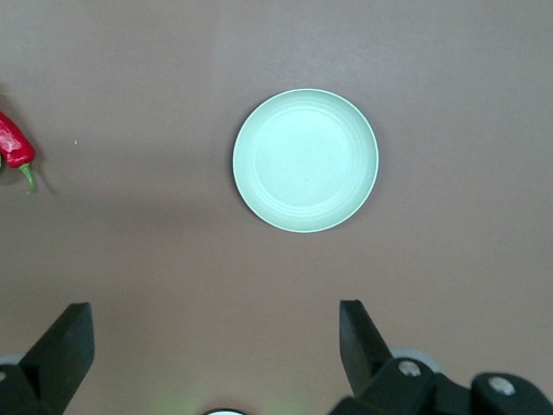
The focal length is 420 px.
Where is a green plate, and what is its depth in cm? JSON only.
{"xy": [305, 157], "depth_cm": 66.1}
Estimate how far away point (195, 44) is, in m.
0.646
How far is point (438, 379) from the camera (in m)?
0.101
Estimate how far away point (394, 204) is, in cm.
67.4
